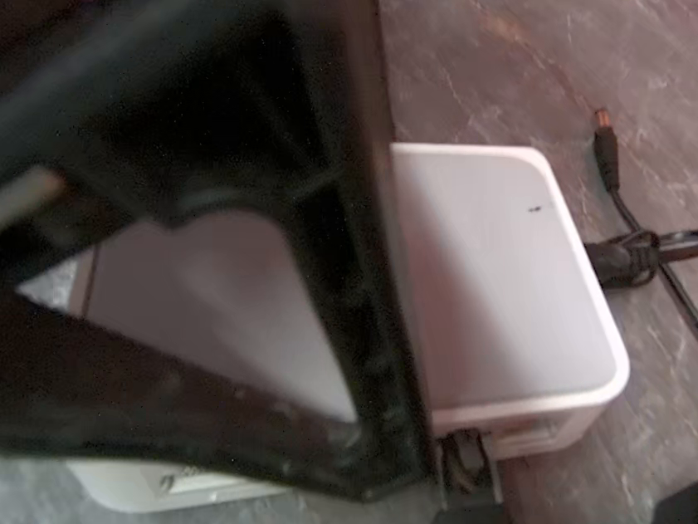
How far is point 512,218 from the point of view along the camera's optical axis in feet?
0.414

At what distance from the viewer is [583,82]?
0.738 ft

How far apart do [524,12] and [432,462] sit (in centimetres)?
21.3

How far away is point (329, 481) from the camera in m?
0.088

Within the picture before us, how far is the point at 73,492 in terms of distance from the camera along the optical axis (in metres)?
0.118

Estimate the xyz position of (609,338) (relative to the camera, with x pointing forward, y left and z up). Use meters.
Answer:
(0.107, -0.054, -0.015)

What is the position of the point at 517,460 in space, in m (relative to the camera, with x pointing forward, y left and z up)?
(0.134, -0.042, -0.046)

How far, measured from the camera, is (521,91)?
211 millimetres

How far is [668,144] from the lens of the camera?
216mm

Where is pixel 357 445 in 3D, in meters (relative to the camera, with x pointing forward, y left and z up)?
(0.087, -0.002, -0.026)

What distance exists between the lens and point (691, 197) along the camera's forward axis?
7.95 inches

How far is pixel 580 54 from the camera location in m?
0.236

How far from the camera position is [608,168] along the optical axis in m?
0.192
